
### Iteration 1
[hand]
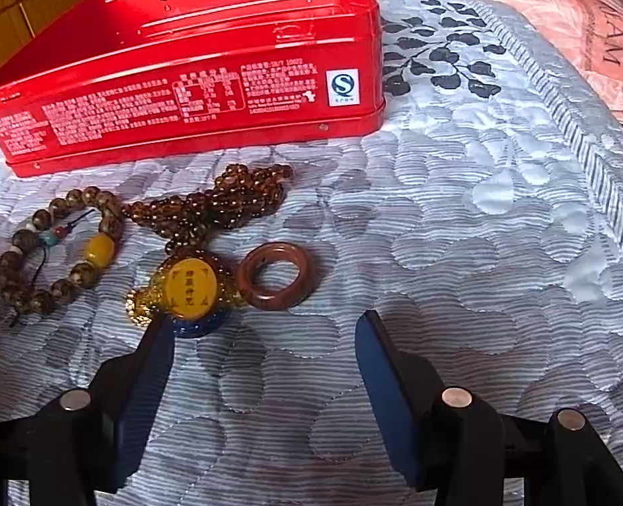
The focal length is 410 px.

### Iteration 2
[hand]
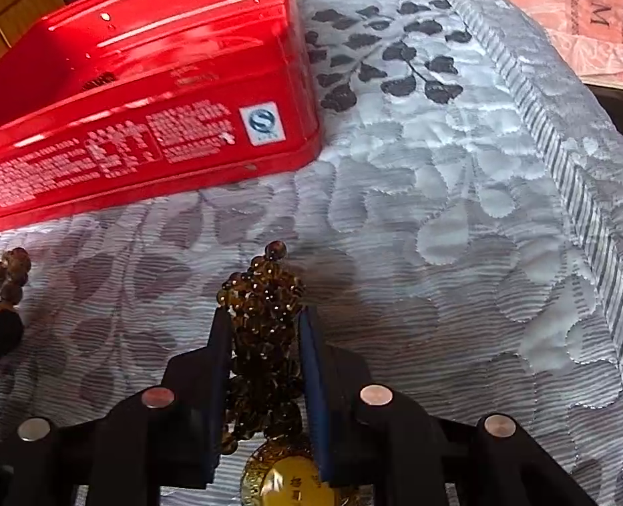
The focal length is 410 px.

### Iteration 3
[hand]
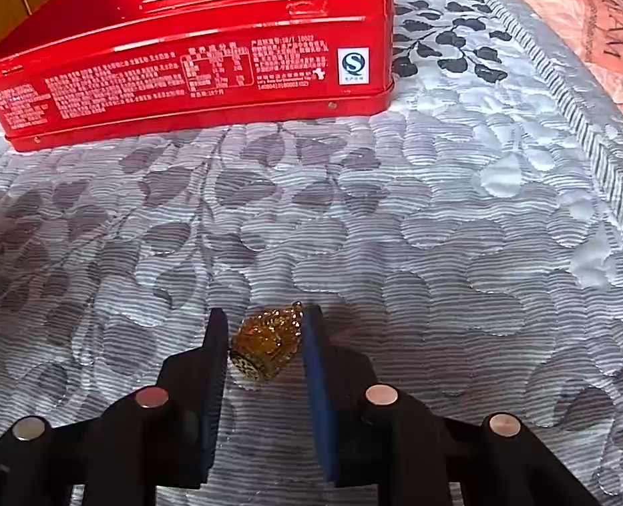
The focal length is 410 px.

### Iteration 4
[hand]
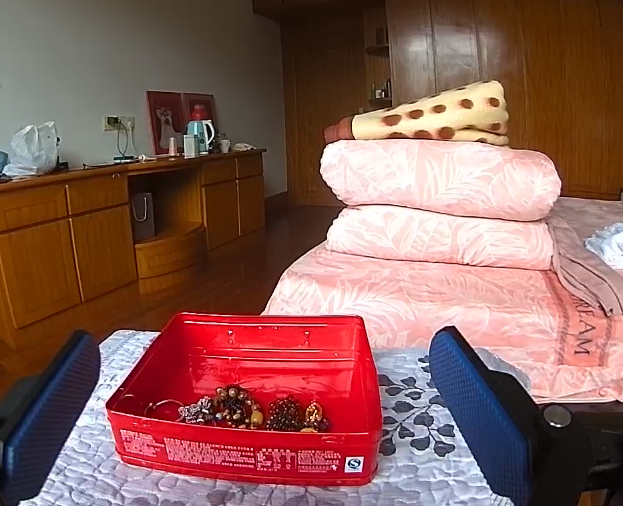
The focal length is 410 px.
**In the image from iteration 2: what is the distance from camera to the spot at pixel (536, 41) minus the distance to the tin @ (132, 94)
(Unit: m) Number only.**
0.080

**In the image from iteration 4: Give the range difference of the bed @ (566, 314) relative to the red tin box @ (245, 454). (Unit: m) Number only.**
0.447

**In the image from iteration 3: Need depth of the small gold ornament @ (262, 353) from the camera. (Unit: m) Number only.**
0.122

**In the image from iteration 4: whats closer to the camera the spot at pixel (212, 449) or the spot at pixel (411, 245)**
spot at pixel (212, 449)

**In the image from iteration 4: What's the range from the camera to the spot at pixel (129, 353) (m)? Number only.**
0.541

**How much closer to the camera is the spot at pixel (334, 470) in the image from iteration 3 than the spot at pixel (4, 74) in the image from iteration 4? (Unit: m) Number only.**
1.436

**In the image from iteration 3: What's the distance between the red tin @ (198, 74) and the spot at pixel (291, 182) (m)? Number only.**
0.073

